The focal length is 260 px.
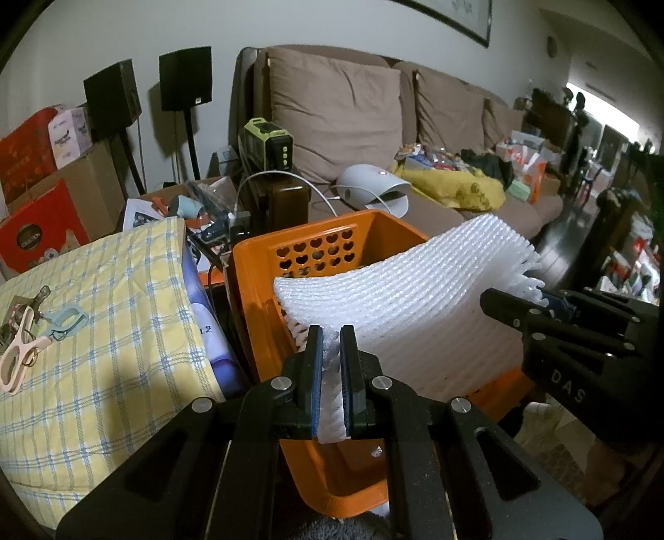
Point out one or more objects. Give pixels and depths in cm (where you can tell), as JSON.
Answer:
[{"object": "orange basket", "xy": [316, 237], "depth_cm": 37.5}, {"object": "yellow plaid cloth", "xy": [104, 324]}, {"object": "white foam net sheet", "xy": [415, 299]}]

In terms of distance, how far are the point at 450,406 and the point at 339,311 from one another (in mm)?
102

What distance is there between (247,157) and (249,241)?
0.959ft

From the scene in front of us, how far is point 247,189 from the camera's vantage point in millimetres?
511

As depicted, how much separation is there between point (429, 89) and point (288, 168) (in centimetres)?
94.3

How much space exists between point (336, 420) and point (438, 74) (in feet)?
4.766

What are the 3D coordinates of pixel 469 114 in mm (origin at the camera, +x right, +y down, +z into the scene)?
(741, -807, 1034)

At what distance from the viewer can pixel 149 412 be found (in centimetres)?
13.0

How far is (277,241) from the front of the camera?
0.359 meters

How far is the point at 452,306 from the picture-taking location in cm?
15.4

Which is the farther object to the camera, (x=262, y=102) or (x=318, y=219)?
(x=262, y=102)

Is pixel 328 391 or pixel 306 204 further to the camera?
pixel 306 204

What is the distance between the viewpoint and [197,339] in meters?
0.193

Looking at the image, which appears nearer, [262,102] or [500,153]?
[262,102]

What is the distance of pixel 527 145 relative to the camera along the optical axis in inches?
43.20

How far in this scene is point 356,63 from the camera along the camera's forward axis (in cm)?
77.4

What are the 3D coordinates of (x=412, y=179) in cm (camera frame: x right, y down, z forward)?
(28.8, -30.6, 82.3)

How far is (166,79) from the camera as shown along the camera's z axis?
1.793 feet
